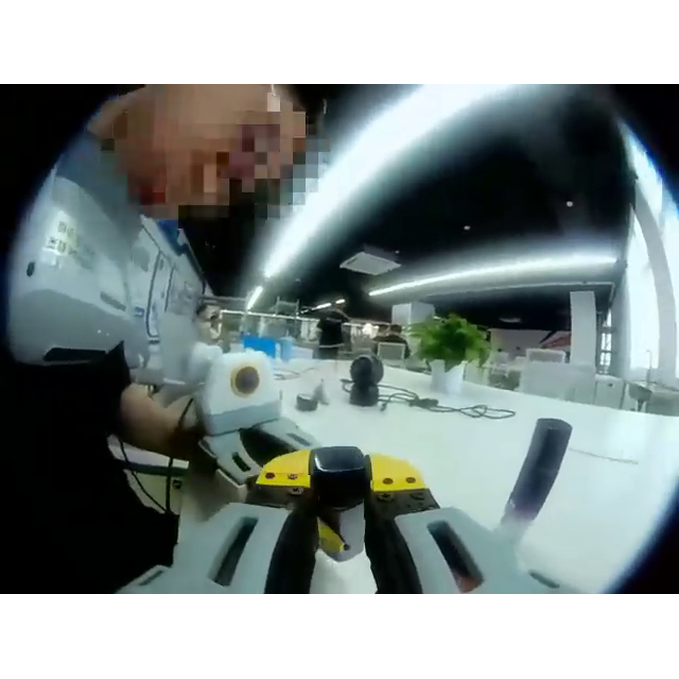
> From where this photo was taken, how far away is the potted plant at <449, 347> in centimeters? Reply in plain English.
Looks like 79 centimetres.
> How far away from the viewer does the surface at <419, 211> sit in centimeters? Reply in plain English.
Estimated at 229 centimetres.
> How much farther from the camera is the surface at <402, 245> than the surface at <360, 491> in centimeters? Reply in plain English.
by 312 centimetres
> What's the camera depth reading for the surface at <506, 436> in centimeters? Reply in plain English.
Around 37 centimetres.
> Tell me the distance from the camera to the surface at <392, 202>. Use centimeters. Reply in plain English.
Close to 222 centimetres.
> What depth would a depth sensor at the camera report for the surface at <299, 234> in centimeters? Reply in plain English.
Looks like 308 centimetres.
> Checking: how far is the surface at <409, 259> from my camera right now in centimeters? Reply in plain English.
Estimated at 361 centimetres.
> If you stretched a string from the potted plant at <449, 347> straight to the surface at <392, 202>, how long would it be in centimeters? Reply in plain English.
Looks like 222 centimetres.
